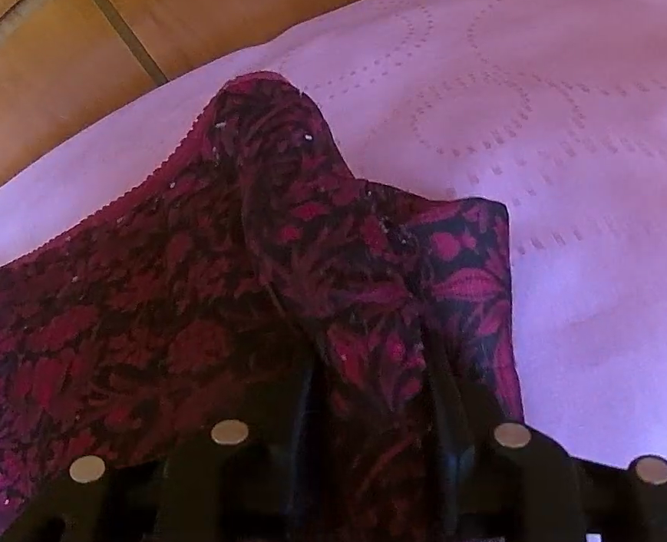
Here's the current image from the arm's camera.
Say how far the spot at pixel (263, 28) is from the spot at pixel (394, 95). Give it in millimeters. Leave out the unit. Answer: 197
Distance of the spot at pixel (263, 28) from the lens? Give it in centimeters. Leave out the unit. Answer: 39.9
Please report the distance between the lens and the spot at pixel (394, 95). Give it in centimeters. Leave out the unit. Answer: 28.0
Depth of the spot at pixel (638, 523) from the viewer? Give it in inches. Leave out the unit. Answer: 2.2
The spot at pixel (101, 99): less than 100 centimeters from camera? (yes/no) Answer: yes
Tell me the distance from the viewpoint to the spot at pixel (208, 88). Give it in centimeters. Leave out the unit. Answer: 38.7
